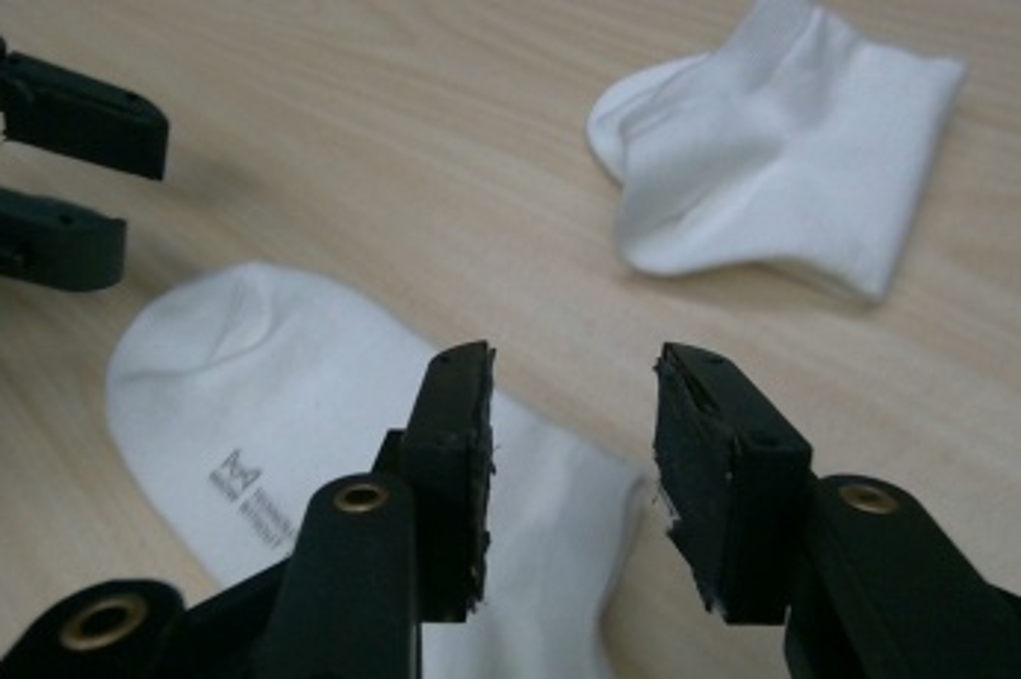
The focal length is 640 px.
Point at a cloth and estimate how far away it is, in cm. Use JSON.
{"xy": [765, 140], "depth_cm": 17.5}
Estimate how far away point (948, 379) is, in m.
0.154
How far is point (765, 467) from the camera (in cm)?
6.9
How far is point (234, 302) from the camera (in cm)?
20.0
